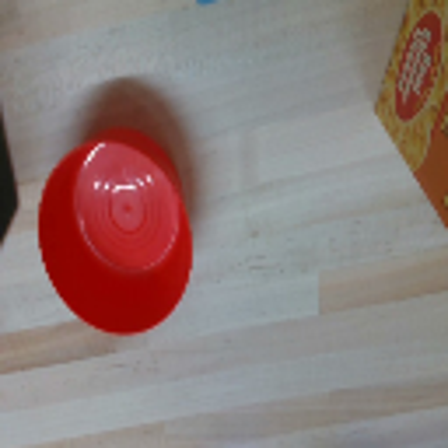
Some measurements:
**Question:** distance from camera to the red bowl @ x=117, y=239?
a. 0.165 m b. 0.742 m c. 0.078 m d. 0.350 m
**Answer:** d

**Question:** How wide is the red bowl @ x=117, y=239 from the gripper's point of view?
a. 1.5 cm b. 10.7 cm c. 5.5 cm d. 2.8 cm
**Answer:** b

